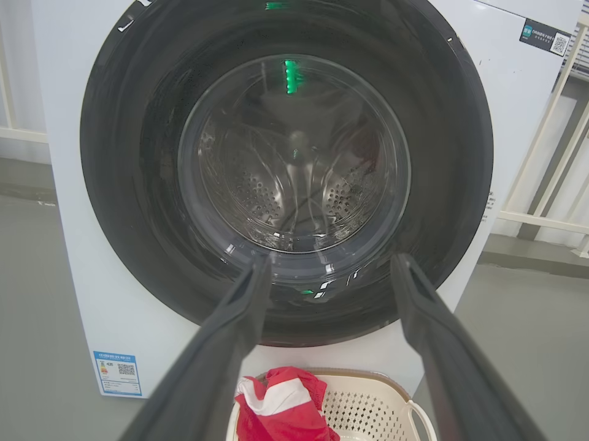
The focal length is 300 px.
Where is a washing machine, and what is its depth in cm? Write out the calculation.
Location: (296, 130)
Edges: (58, 198), (502, 198)
Size in pixels = 502 − 58 = 444 px
Physical size ≈ 61.8 cm
Depth = focal length × physical size / size in pixels = 300 × 61.8 / 444 = 41.8 cm
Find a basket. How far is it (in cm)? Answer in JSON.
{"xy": [370, 408], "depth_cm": 57.8}
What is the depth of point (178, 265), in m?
0.404
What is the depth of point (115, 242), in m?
0.381
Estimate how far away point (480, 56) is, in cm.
35.7
